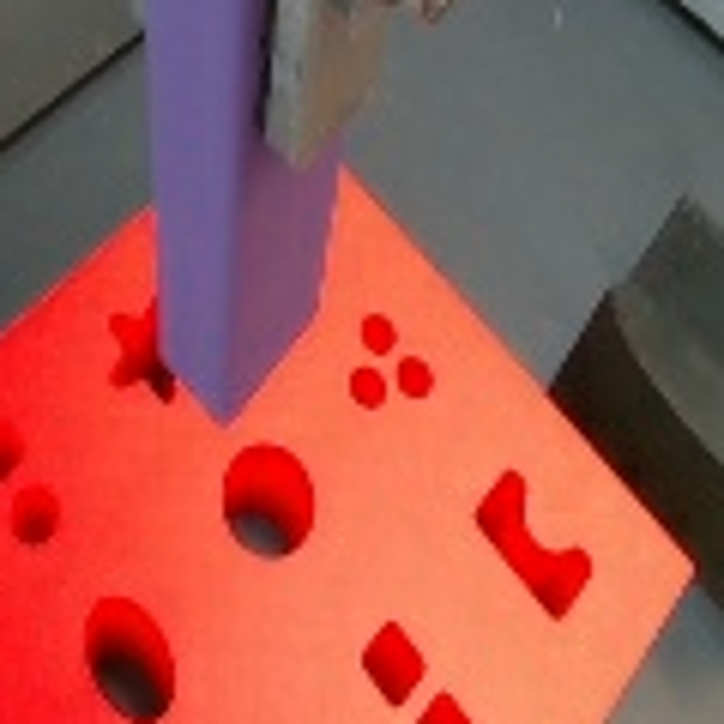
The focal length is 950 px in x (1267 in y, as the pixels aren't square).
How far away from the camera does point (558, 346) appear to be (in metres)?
0.478

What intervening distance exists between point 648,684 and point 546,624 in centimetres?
7.8

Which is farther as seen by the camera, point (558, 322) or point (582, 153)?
point (582, 153)

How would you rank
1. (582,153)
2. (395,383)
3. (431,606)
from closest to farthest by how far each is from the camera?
(431,606) < (395,383) < (582,153)

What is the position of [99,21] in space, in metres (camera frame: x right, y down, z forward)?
(-0.137, -0.134, 0.474)

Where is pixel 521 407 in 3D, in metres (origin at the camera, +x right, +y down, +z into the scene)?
(0.062, 0.013, 0.401)

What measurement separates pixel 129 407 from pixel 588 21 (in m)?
0.348

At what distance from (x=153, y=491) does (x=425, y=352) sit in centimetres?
12.0

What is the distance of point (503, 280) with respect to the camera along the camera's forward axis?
0.485 metres

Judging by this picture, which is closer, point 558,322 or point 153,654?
point 153,654

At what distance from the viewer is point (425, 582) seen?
0.362 metres

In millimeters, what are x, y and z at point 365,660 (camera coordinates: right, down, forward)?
(0, 84, 373)

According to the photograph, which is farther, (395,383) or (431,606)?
(395,383)

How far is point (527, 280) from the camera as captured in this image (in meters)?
0.489

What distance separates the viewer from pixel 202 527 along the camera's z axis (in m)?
0.349

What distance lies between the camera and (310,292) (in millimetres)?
208

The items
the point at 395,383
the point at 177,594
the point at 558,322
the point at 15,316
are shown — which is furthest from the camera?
the point at 558,322

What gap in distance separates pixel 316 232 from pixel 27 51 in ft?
1.033

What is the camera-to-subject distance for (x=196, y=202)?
0.535 feet

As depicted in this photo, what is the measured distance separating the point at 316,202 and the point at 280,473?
0.205 meters

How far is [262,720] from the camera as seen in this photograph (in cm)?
32.9

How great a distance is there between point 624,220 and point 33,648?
0.342m

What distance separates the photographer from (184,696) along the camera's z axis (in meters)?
0.325
